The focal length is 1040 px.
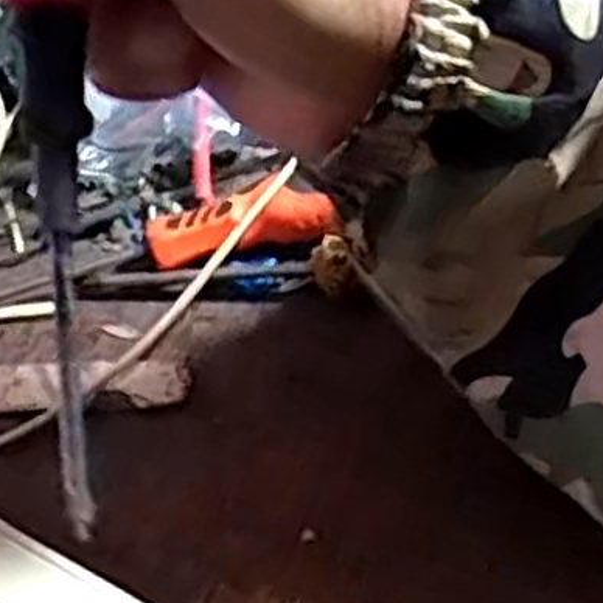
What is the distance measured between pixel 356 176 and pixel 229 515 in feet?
0.446

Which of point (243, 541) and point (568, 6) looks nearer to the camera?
point (568, 6)

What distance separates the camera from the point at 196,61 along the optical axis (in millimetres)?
258

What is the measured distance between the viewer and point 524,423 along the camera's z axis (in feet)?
0.910

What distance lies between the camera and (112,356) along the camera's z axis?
38.1 cm

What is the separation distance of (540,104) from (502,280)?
0.052m

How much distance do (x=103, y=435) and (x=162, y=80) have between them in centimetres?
14.2

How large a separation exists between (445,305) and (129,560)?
140 millimetres

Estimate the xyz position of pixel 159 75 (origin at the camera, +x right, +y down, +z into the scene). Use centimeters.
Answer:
(-3.4, -5.4, 26.4)

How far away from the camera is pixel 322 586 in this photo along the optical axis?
32.4cm

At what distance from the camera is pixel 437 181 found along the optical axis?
245 mm

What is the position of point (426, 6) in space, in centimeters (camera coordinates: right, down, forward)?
(2.7, -6.3, 22.8)

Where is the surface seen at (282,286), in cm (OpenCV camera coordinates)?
(-0.7, -0.5, 39.2)

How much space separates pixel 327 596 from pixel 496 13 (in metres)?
0.184

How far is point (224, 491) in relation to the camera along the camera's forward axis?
13.67 inches

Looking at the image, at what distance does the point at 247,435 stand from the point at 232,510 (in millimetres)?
28

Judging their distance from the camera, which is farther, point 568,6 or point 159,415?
point 159,415

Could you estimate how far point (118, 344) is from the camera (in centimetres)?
38.6

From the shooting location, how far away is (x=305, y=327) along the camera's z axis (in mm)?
377

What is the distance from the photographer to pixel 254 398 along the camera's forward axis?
0.367 m
